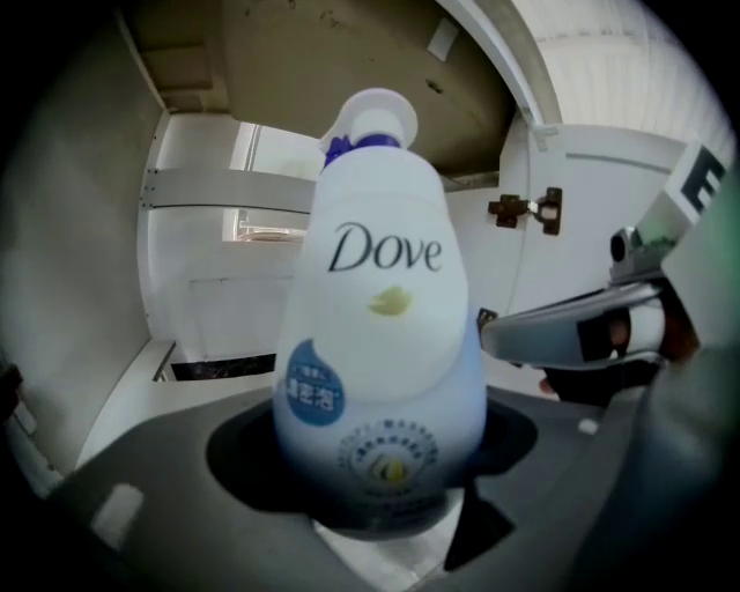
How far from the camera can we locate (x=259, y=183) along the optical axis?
30.6 centimetres

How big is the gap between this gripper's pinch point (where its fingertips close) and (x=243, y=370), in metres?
0.536

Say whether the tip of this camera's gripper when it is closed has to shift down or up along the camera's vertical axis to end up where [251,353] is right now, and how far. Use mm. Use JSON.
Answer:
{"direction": "down", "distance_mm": 115}

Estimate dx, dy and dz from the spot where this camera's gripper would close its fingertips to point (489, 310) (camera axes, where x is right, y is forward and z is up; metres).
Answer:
(0.165, 0.120, 0.031)

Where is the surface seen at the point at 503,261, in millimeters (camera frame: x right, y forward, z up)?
(182, 208, 47)

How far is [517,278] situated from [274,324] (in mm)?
546

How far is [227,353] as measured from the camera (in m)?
0.395

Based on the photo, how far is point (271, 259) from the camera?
40.5 centimetres

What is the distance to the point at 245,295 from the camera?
392 mm

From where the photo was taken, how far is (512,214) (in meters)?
0.185

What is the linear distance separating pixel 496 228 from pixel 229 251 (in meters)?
0.538

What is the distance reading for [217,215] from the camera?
0.303 meters

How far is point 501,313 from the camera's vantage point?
0.214 meters

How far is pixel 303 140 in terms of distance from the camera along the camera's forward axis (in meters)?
0.486

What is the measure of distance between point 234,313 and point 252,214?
31.2 cm

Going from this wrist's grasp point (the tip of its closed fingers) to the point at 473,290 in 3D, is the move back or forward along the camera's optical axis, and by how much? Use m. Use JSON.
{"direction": "forward", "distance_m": 0.141}

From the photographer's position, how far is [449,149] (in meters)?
0.238

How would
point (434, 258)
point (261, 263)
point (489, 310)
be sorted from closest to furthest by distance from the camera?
point (434, 258), point (489, 310), point (261, 263)

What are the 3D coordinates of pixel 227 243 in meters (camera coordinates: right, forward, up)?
(-0.345, 0.335, 0.123)

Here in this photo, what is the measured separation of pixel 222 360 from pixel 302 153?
71.7cm

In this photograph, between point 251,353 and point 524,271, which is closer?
point 524,271

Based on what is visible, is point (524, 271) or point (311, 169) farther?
point (311, 169)

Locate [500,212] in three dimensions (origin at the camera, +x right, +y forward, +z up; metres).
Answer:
(0.175, 0.196, 0.114)

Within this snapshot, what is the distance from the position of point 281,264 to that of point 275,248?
4.4 centimetres

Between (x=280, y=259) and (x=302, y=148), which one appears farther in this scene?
(x=302, y=148)

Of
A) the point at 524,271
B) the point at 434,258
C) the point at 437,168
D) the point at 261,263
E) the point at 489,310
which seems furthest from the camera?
the point at 261,263

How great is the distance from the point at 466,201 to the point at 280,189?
15.08 inches
